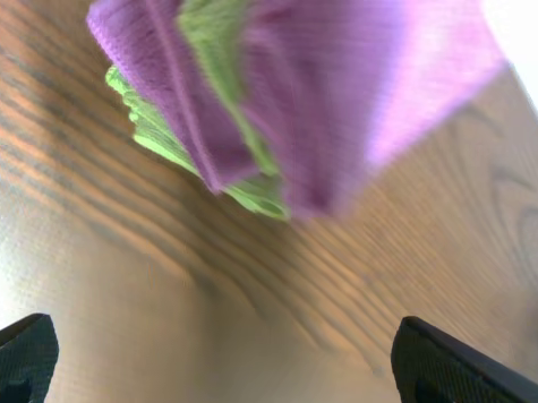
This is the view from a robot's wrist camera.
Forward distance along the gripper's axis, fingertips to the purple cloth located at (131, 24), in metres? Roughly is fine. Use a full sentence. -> Looking down the gripper's axis, the fingertips are behind the purple cloth located at (131, 24) by 0.12 metres.
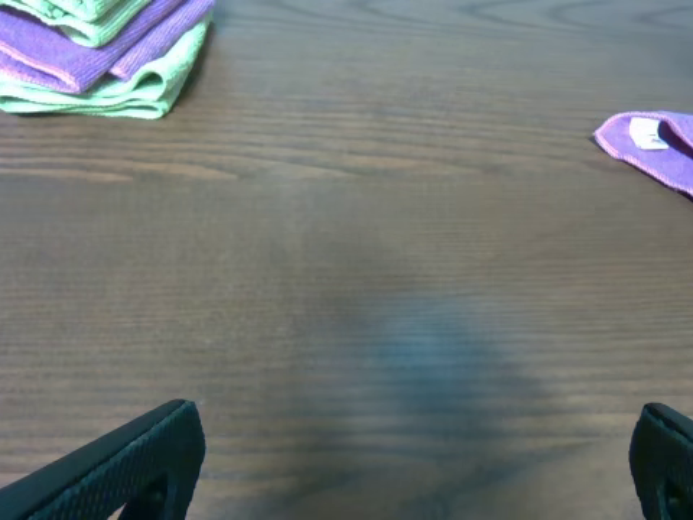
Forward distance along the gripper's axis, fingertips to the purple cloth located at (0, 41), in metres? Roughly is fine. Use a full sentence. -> Looking down the gripper's axis, the fingertips are behind the purple cloth located at (0, 41) by 0.24 metres.
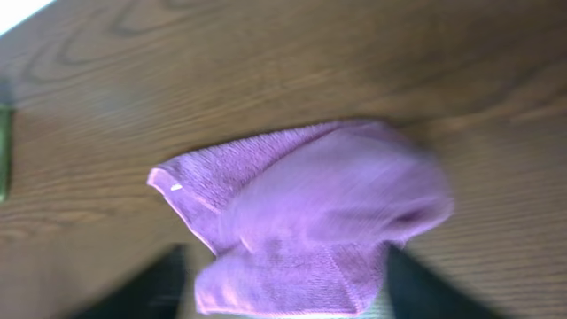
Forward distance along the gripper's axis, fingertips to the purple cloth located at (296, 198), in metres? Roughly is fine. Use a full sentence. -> Looking down the gripper's axis, the fingertips are behind the purple cloth located at (296, 198) by 0.14 metres.
